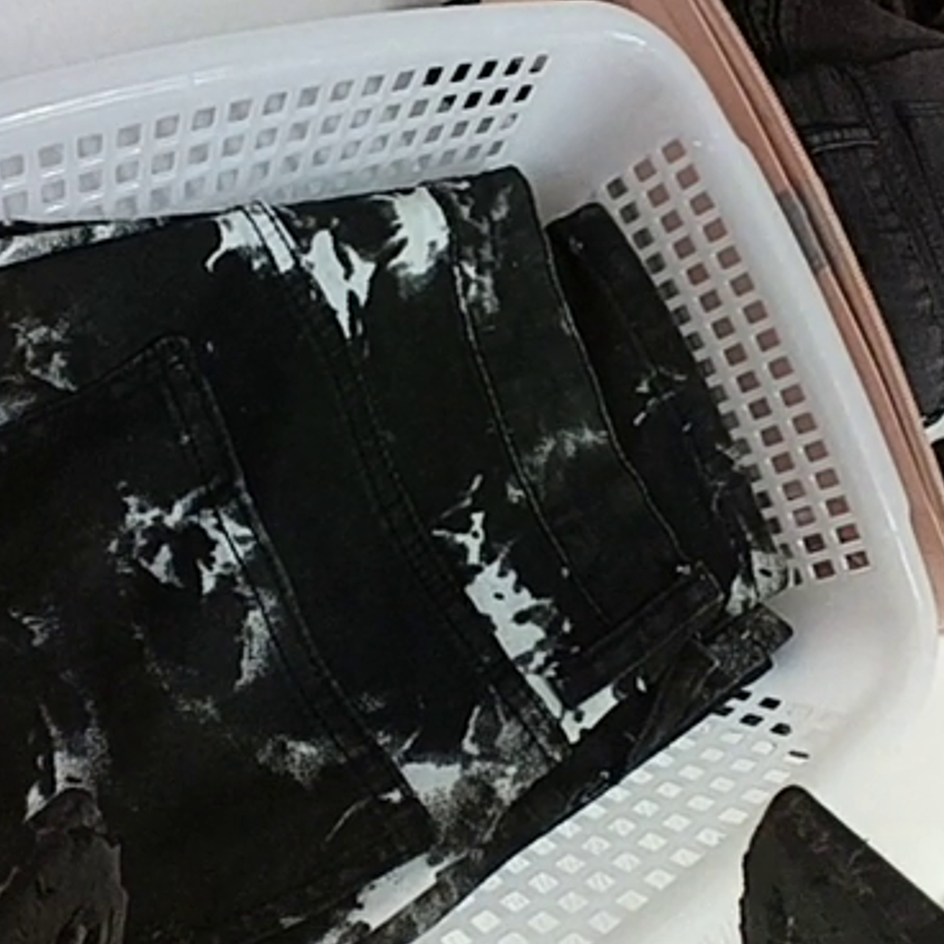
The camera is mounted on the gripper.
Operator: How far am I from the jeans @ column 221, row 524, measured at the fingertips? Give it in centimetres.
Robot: ~14.1 cm
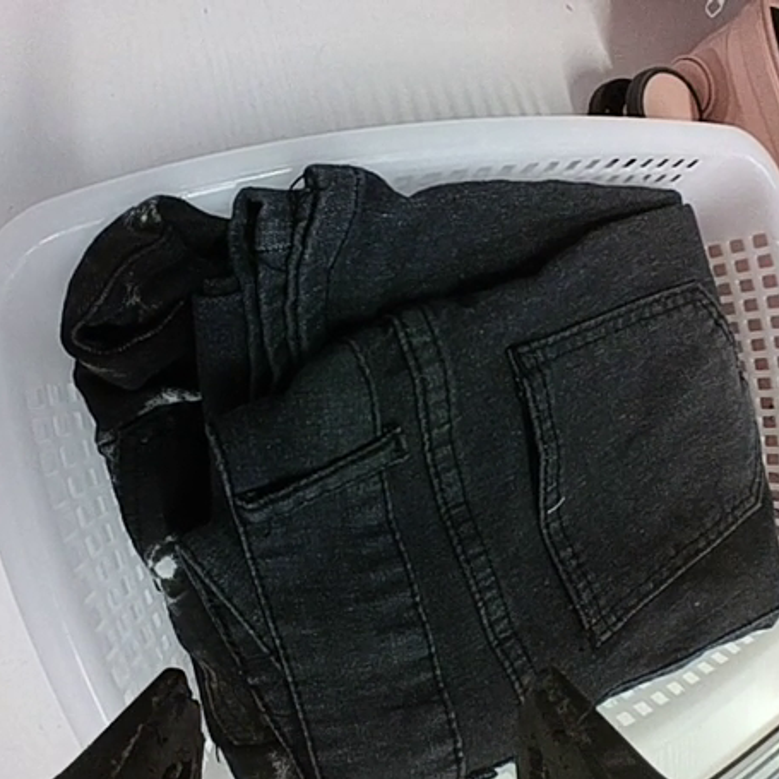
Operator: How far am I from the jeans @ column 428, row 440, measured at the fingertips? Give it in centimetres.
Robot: ~11.3 cm
